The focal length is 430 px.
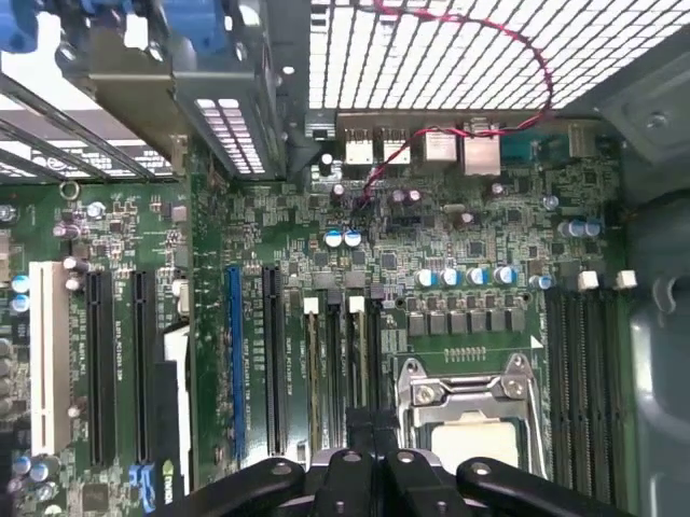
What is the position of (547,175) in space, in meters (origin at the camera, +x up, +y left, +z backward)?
(0.047, -0.107, -0.224)

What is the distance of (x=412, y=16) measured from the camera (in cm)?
11.5

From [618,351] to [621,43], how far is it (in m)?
0.15

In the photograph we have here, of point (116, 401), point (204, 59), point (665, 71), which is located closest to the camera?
point (204, 59)

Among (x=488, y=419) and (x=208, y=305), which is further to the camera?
(x=488, y=419)

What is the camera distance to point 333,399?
0.21 m

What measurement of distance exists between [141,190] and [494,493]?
0.19 m

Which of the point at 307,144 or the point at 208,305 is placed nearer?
the point at 208,305

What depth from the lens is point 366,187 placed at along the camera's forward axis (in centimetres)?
19.3

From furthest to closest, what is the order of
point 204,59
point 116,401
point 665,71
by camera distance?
point 116,401
point 665,71
point 204,59

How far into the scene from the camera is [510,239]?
221mm

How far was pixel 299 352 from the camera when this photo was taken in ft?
0.69

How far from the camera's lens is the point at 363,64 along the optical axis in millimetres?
141

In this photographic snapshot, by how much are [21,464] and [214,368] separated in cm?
11.4

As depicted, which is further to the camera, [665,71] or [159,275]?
[159,275]

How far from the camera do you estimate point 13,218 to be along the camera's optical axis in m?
0.20

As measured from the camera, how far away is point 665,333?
0.21 m

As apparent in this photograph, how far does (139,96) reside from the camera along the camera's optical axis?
0.11 meters

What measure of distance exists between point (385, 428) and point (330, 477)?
0.132ft

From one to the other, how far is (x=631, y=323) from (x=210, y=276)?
21.5 centimetres

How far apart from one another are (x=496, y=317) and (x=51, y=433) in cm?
21.2

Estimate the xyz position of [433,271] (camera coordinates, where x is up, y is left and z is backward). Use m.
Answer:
(-0.004, -0.045, -0.215)

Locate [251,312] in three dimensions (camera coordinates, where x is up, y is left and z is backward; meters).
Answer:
(-0.024, 0.046, -0.209)
